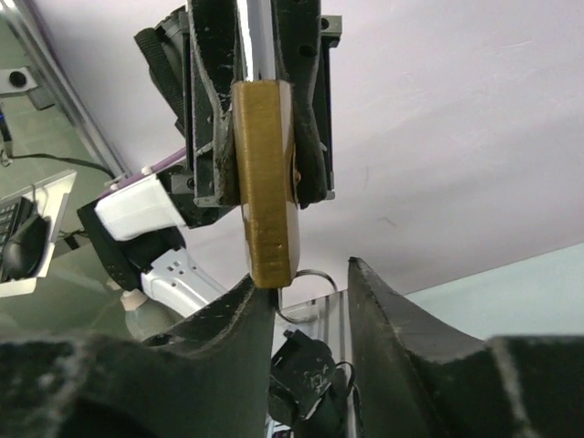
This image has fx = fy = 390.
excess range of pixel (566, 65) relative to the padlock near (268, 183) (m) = 0.481
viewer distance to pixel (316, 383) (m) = 0.443
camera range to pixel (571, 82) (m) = 0.582
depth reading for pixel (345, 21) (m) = 0.582
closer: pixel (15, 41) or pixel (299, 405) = pixel (299, 405)
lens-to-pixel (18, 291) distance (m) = 0.575
